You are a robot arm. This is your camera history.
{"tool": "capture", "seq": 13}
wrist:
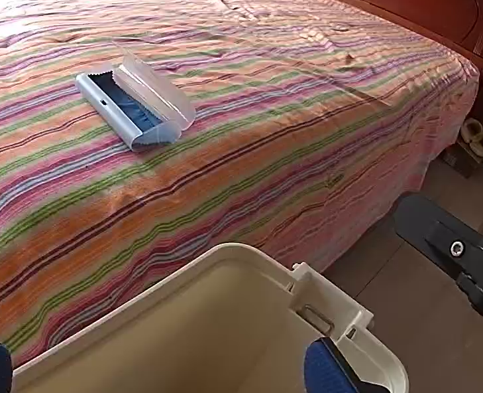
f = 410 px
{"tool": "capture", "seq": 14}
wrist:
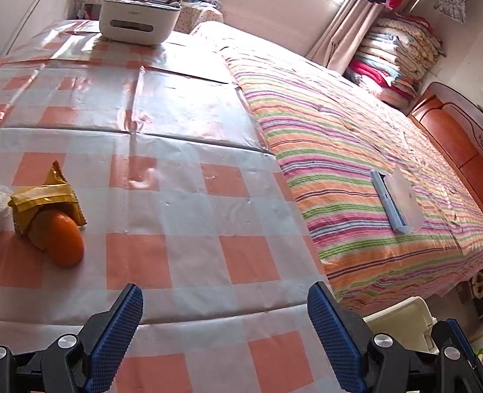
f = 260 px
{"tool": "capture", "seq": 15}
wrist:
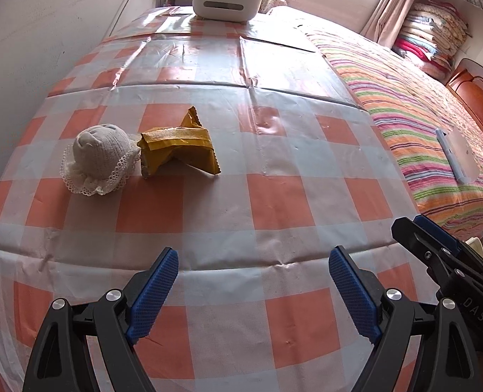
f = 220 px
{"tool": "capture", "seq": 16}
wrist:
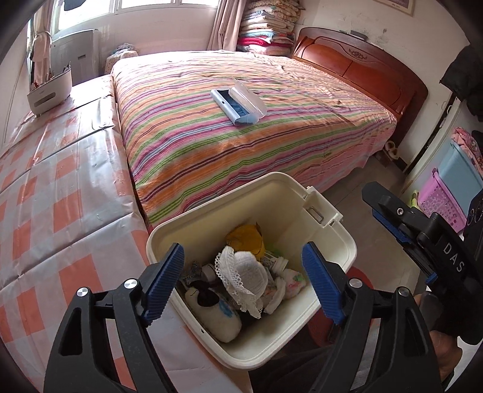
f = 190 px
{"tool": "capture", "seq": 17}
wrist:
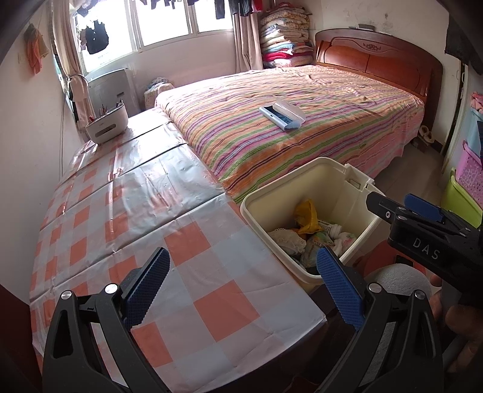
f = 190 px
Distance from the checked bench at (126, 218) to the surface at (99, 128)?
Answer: approx 598 mm
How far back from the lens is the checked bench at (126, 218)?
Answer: About 299 mm.
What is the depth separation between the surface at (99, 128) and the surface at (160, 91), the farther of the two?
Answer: The surface at (160, 91) is farther by 1234 mm.
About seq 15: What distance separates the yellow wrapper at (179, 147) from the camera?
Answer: The depth is 150 mm.
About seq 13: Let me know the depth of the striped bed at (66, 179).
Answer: About 311 mm from the camera.
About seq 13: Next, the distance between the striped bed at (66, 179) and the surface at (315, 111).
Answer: Estimated: 370 mm.
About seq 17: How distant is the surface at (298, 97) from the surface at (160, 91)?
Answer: Straight line: 1894 mm.
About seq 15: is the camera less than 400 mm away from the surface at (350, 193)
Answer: Yes
